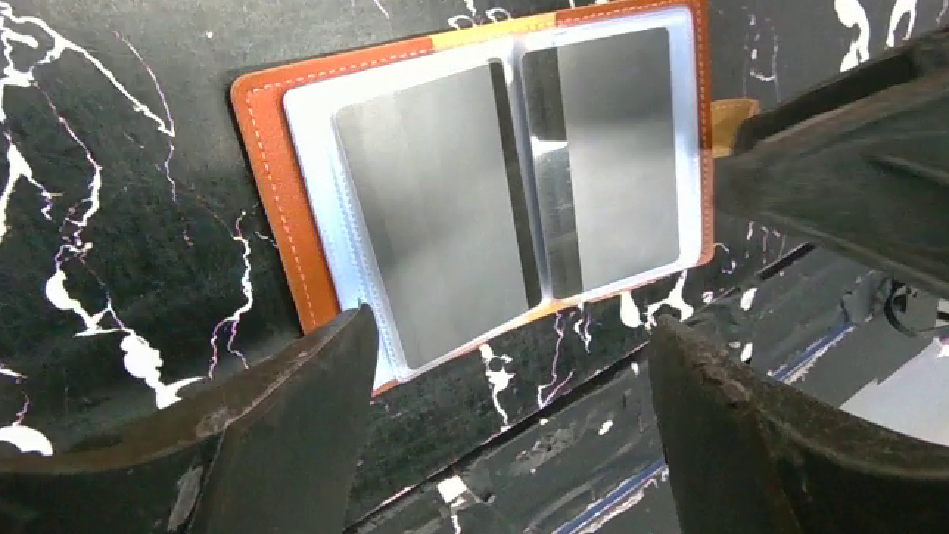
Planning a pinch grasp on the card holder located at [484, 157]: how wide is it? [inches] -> 4 inches.
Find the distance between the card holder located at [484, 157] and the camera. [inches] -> 8 inches.
